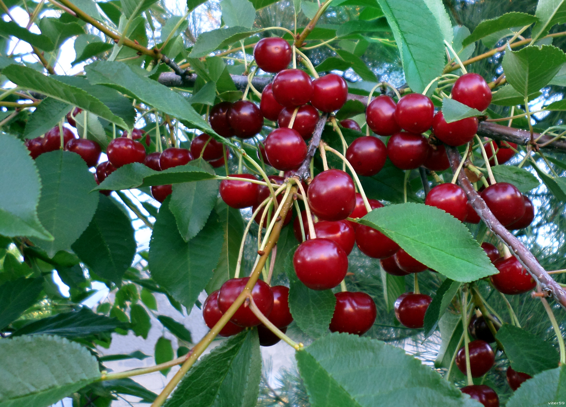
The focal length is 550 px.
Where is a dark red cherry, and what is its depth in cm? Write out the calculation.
Pixel: (320, 263)
Edges: (293, 255), (346, 272)
Apparent size = √((346 − 293)² + (272 − 255)²) = 56 px
Actual size ≈ 2.1 cm
Depth = focal length × actual size / apparent size = 550 × 2.1 / 56 = 20.6 cm
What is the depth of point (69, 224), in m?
0.27
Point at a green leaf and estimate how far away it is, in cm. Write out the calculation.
Pixel: (433, 239)
Edges: (374, 209), (496, 272)
Apparent size = √((496 − 374)² + (272 − 209)²) = 137 px
Actual size ≈ 5.1 cm
Depth = focal length × actual size / apparent size = 550 × 5.1 / 137 = 20.5 cm
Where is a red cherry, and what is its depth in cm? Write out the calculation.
Pixel: (244, 311)
Edges: (218, 294), (273, 307)
Apparent size = √((273 − 218)² + (307 − 294)²) = 57 px
Actual size ≈ 2.1 cm
Depth = focal length × actual size / apparent size = 550 × 2.1 / 57 = 20.3 cm
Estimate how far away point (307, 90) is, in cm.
26.4
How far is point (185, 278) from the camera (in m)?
0.27
